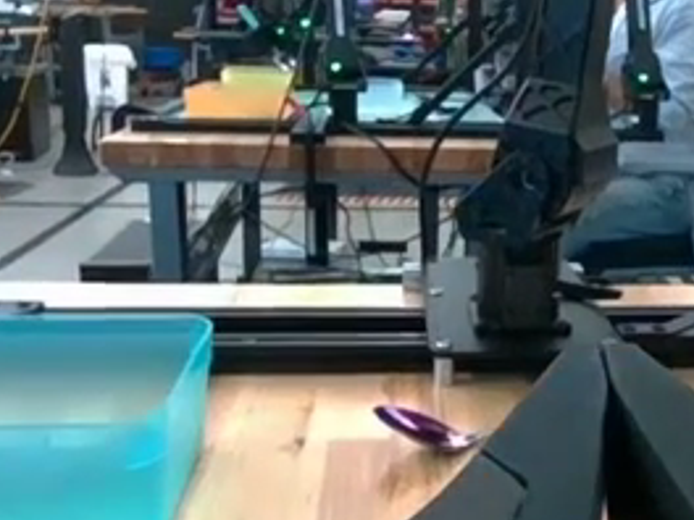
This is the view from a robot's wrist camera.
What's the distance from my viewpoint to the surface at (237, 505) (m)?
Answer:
Looks like 0.420m.
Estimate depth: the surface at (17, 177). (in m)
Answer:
5.173m.
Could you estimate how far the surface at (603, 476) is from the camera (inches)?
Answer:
3.0in or so.
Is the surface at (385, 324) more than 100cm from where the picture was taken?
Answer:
nope
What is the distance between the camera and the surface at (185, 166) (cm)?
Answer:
154.8cm or so.
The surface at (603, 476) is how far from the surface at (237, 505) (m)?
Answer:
The distance is about 0.363m.
